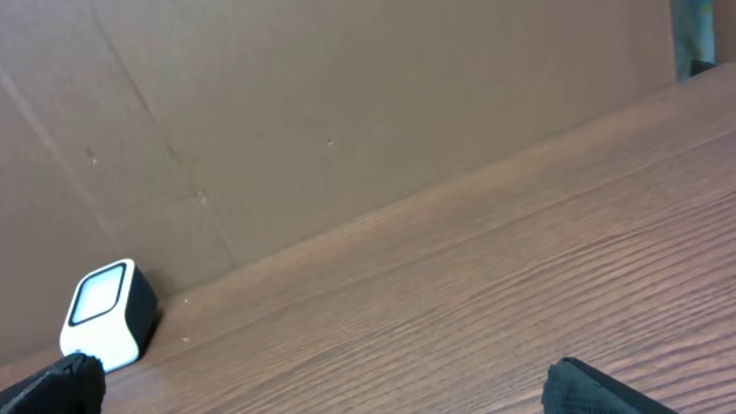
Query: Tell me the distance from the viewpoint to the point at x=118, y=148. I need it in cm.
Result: 56.8 cm
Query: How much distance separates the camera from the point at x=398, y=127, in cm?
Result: 61.8 cm
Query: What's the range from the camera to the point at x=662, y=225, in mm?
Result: 405 mm
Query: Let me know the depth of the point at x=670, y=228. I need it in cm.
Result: 39.8 cm
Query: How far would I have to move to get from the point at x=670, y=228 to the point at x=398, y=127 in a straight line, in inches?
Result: 13.1 in
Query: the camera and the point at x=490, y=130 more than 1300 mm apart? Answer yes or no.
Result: no
